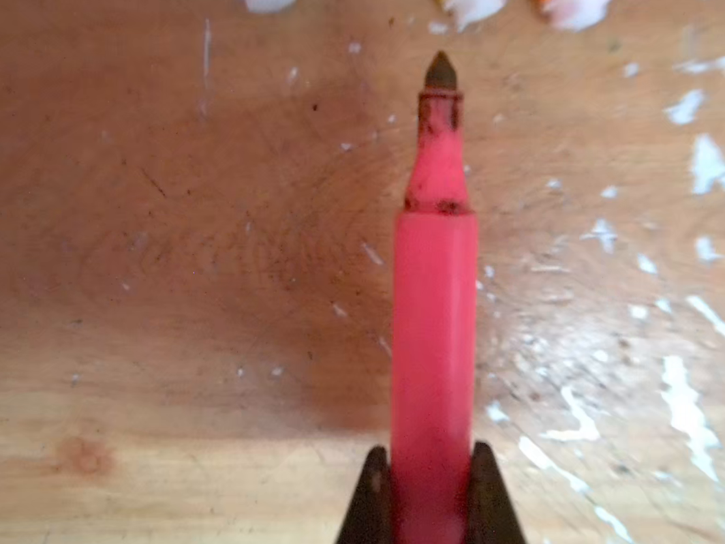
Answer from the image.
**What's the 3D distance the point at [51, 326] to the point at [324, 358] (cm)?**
7 centimeters

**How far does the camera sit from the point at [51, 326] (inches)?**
5 inches

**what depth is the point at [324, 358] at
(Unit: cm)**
13 centimeters

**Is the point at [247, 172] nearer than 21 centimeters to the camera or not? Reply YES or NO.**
YES

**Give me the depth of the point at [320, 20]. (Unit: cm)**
11 centimeters

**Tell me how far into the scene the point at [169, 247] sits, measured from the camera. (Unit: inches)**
5 inches

